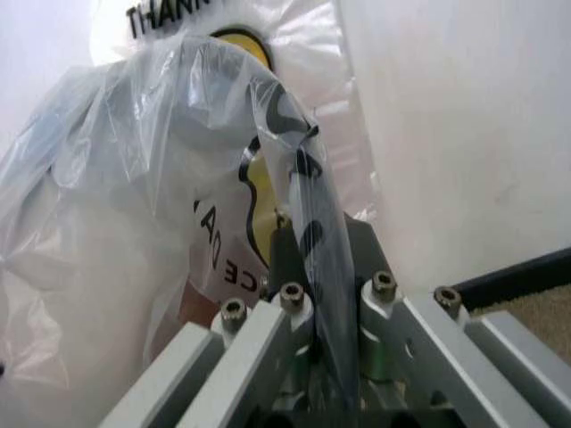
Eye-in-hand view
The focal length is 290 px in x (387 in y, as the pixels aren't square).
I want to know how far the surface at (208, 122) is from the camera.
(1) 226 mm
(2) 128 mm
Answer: 2
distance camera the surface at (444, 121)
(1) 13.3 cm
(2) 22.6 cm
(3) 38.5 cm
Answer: 3
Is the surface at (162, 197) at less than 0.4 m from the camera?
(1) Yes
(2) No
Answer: 1
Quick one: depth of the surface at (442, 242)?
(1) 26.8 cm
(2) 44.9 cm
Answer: 2
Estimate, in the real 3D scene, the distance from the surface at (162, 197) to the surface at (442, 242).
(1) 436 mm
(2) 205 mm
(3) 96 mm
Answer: 1
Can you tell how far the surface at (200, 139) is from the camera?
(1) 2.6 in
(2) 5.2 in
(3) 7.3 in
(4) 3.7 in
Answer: 2
